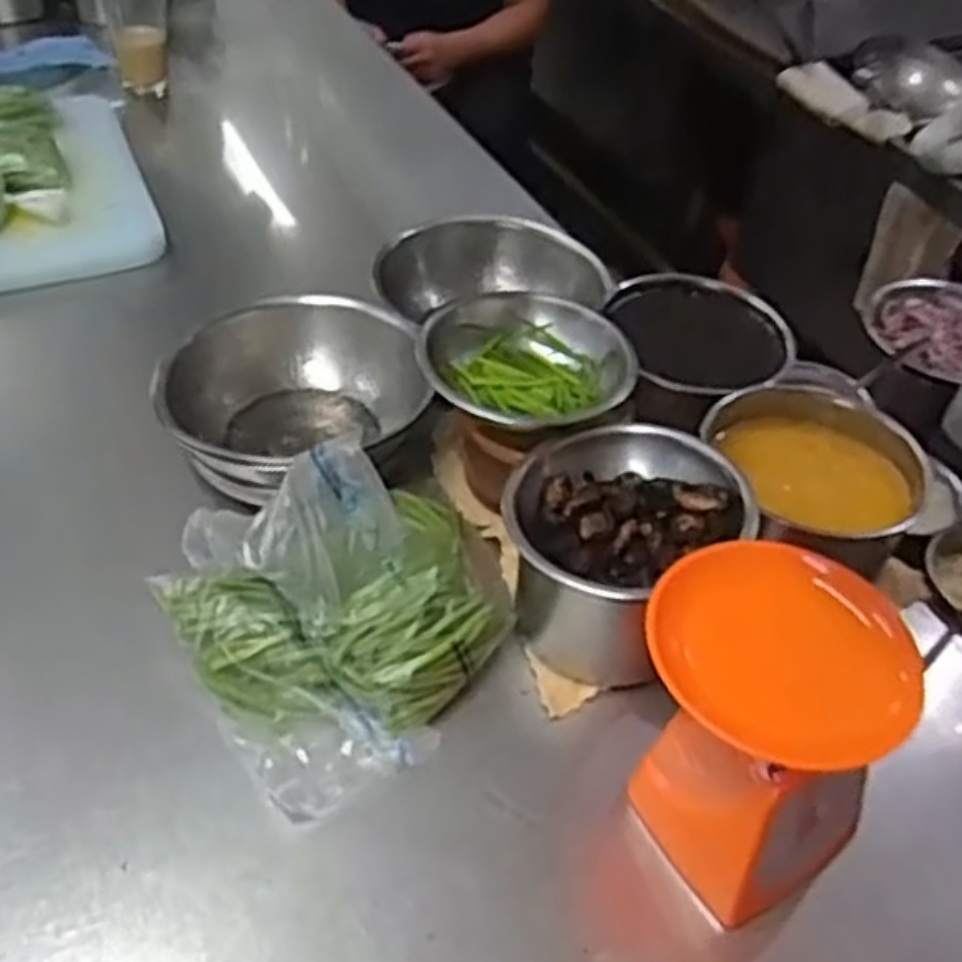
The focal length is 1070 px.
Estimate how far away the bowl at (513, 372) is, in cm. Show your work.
Opposite edges: (417, 341), (637, 381)
Physical size ~ 18.3 cm
Size in the image = sqrt((637 - 417)**2 + (381 - 341)**2) = 224 px
Distance from the camera = focal length * physical size / size in the image = 1070 * 18.3 / 224 = 87.4 cm
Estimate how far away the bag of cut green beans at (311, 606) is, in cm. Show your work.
Opposite edges: (200, 509), (363, 789)
Physical size ~ 23.4 cm
Size in the image = sqrt((363 - 200)**2 + (789 - 509)**2) = 324 px
Distance from the camera = focal length * physical size / size in the image = 1070 * 23.4 / 324 = 77.3 cm
